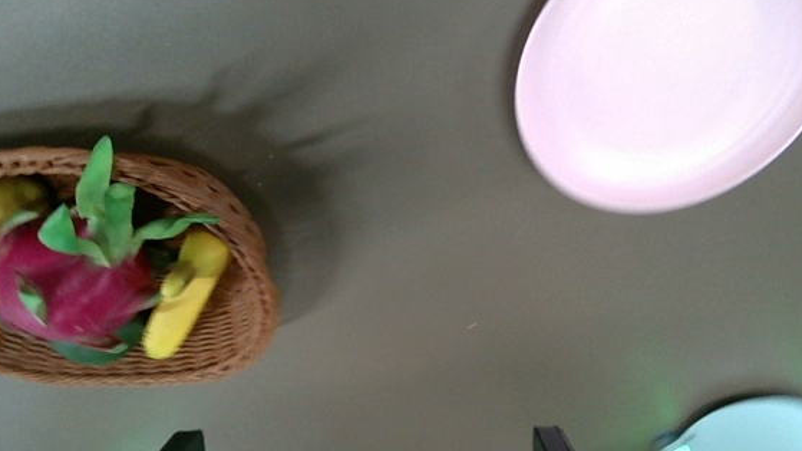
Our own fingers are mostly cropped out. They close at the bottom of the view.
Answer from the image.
Q1. How far are the pincers' tips from the basket seen at (238, 319)? I need it in metres. Return JSON.
A1. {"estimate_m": 0.354}

Q2. Should the end effector go left or right so it's aligned with the pink plate seen at (685, 52)? Return JSON.
A2. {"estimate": "right"}

Q3. Tool tip moves 0.38m along its heading. Still short of the pink plate seen at (685, 52) afterwards? Return JSON.
A3. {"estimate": false}

